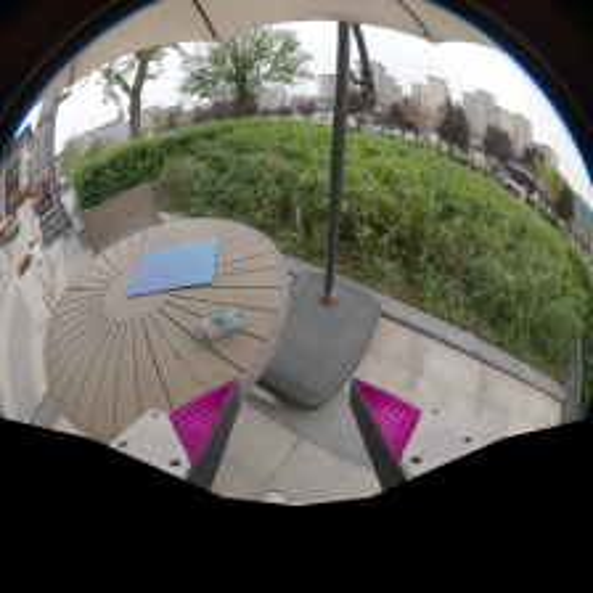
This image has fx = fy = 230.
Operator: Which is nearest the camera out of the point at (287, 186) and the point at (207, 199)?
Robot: the point at (287, 186)
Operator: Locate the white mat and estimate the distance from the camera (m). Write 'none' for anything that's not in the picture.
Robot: none
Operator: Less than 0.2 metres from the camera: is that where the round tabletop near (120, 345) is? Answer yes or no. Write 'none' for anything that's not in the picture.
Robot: no
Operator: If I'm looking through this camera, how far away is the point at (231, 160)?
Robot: ~2.14 metres
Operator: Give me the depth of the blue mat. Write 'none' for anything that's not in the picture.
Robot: ~0.56 metres
